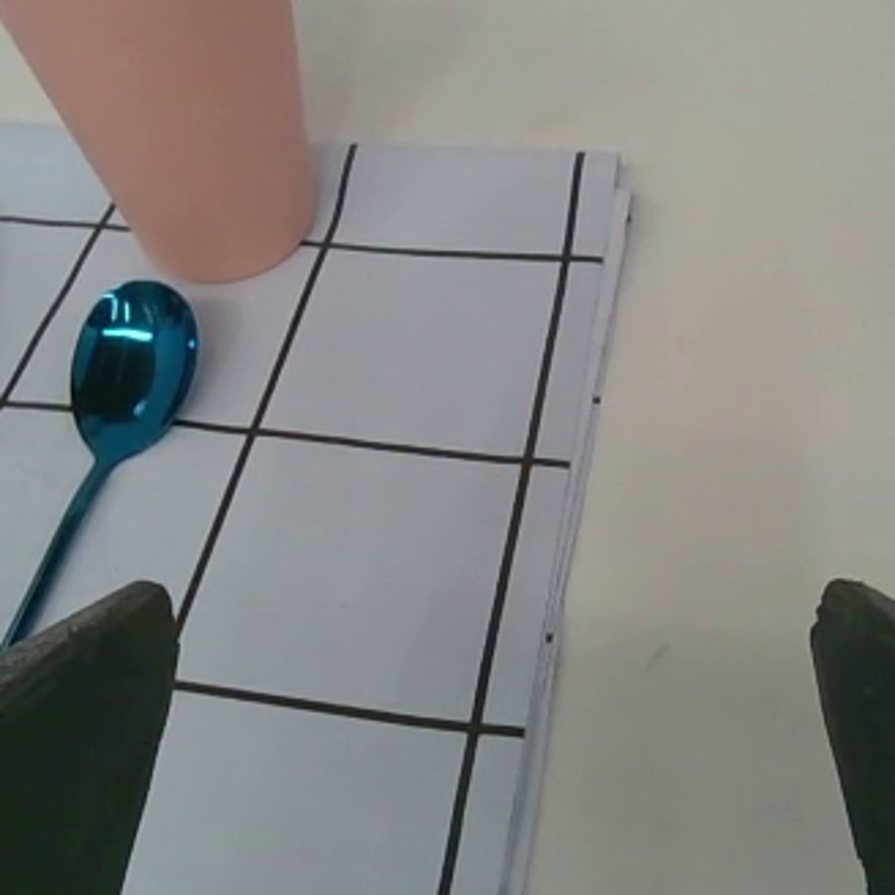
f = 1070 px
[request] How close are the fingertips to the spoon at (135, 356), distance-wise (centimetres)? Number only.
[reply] 20
